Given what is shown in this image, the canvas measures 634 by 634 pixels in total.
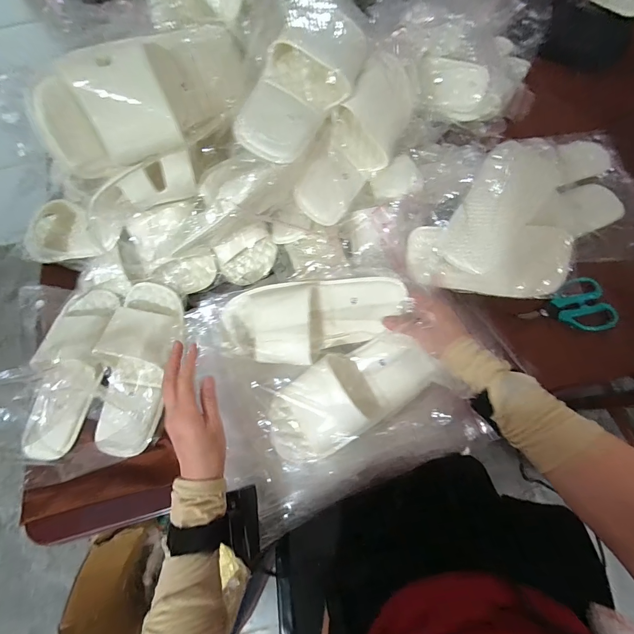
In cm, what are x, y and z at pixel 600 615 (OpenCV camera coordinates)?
(31.5, 33.2, 35.7)

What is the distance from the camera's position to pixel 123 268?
0.522 metres

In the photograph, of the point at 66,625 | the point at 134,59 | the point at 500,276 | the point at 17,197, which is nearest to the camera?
the point at 134,59

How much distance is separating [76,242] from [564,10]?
1.170 meters

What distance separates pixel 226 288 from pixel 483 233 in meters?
0.420

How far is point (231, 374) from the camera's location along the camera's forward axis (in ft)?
1.500

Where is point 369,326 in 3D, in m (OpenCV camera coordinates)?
(0.076, 0.014, 0.461)

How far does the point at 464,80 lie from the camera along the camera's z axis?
24.48 inches

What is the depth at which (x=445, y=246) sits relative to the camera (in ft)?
1.554

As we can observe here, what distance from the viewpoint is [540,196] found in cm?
50.5

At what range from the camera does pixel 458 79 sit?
2.067 ft

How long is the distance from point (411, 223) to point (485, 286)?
149mm

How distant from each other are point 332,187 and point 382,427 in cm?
35.1

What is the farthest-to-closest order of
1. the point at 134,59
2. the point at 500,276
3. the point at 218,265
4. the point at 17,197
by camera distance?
the point at 17,197 → the point at 218,265 → the point at 500,276 → the point at 134,59

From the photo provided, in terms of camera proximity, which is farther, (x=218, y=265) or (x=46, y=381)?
(x=218, y=265)

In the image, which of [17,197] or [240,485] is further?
[17,197]

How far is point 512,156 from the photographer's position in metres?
0.519

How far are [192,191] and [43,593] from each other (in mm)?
1408

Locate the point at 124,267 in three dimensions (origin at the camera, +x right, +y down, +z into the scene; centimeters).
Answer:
(-31.3, -8.0, 52.3)

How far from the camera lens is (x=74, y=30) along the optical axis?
22.93 inches

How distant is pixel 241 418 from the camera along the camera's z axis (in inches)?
17.58

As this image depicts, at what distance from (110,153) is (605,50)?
101.1 cm

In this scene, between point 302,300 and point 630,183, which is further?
point 630,183
